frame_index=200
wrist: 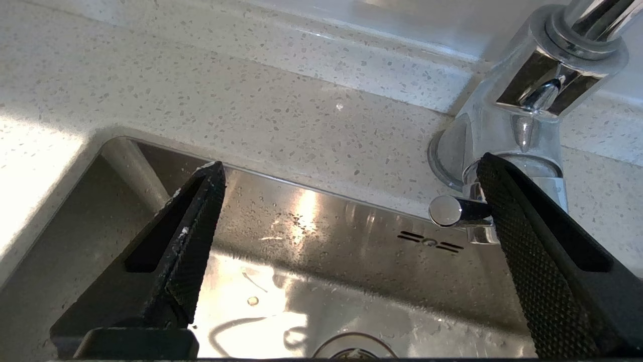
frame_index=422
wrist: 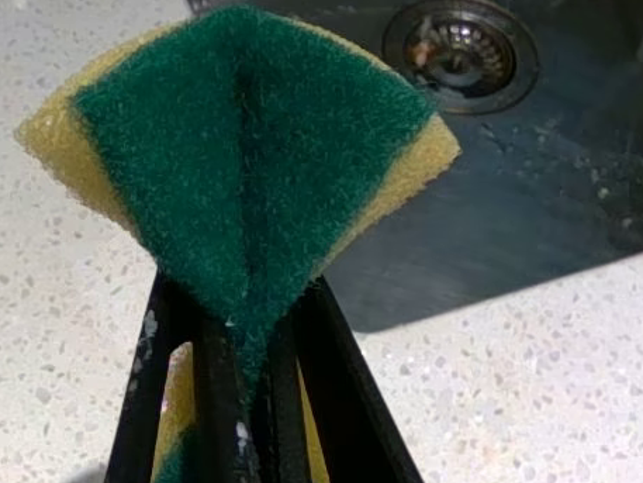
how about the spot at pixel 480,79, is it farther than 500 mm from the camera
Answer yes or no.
yes
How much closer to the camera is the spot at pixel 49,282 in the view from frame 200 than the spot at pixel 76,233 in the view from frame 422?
156 mm
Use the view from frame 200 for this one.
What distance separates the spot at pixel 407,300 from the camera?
382 mm
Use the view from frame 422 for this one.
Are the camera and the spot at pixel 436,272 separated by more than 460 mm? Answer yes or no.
yes
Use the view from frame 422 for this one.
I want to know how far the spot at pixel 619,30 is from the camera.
768 mm
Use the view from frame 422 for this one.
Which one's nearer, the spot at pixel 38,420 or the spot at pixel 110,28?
the spot at pixel 38,420
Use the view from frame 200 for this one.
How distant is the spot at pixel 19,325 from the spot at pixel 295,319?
237 mm
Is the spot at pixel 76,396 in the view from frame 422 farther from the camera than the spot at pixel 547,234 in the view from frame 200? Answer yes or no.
yes
